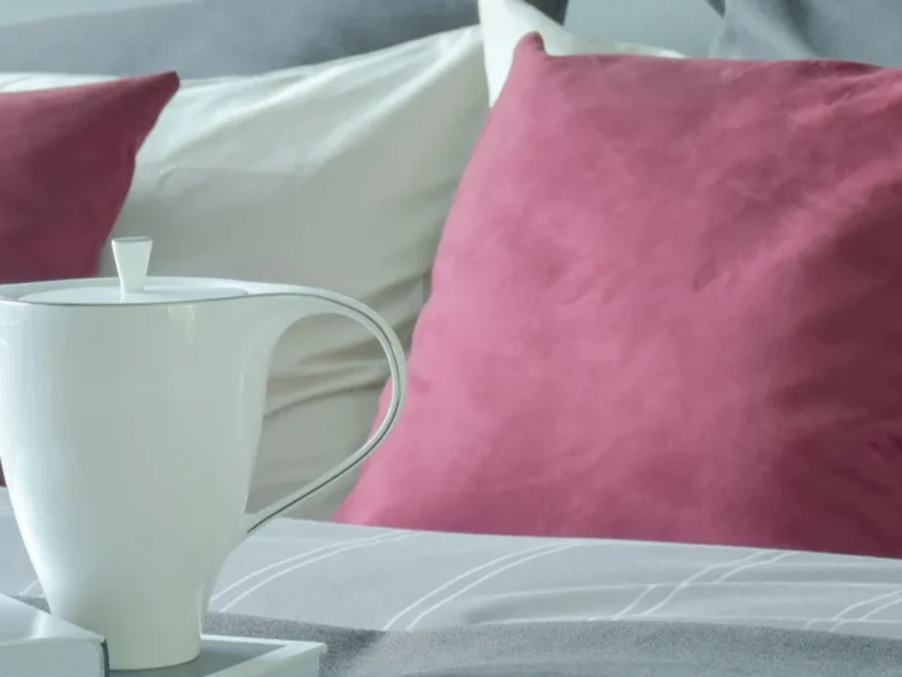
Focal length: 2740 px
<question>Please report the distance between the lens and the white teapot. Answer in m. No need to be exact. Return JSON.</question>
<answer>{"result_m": 1.1}</answer>
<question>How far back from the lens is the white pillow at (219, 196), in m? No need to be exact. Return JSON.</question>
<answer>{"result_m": 1.9}</answer>
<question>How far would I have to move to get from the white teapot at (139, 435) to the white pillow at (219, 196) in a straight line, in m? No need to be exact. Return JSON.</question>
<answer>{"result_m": 0.8}</answer>
